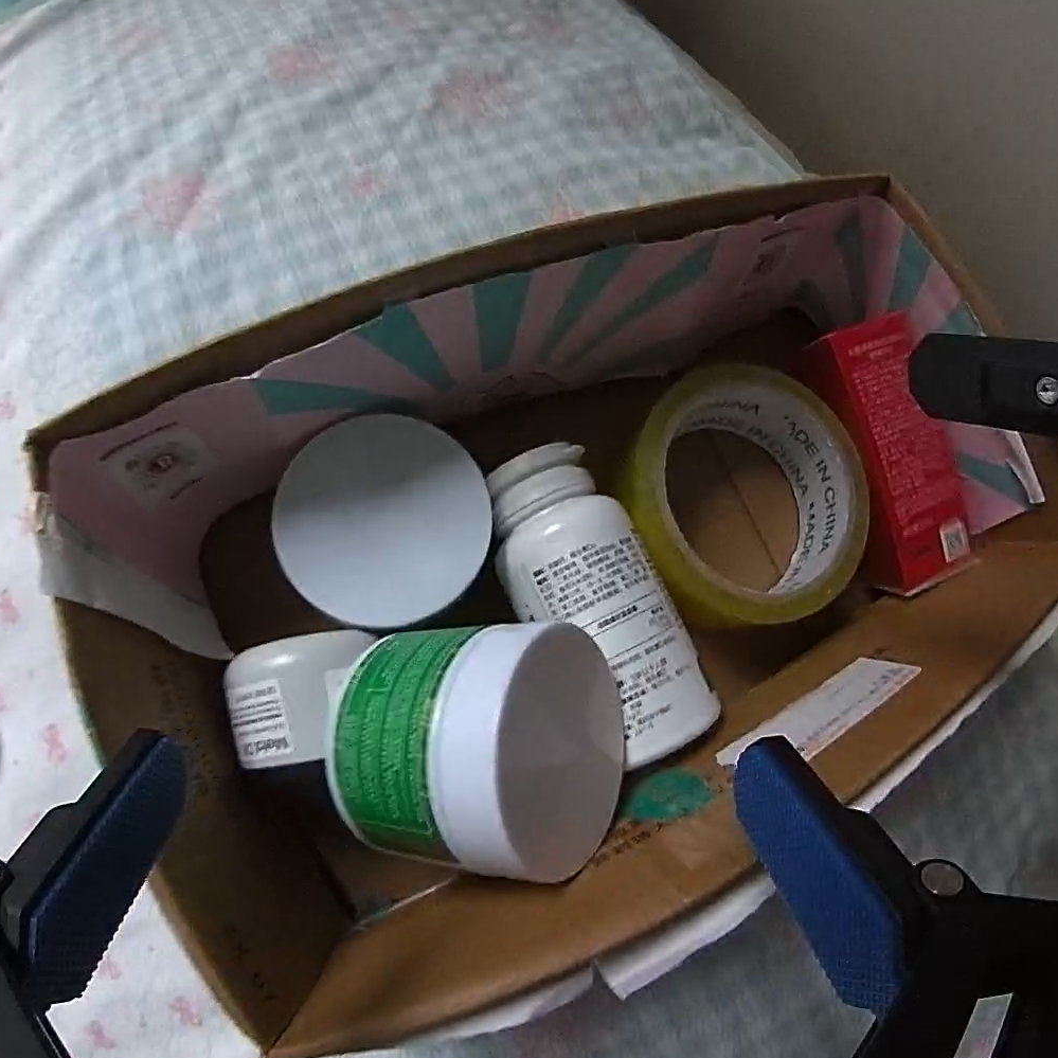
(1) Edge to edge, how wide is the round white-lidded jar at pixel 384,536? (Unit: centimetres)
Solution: 6.8 cm
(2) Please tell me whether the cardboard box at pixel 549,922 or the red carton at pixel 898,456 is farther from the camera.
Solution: the red carton
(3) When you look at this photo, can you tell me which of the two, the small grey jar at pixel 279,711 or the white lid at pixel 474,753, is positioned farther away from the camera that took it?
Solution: the small grey jar
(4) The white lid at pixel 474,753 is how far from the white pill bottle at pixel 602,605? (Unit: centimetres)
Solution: 7.4 cm
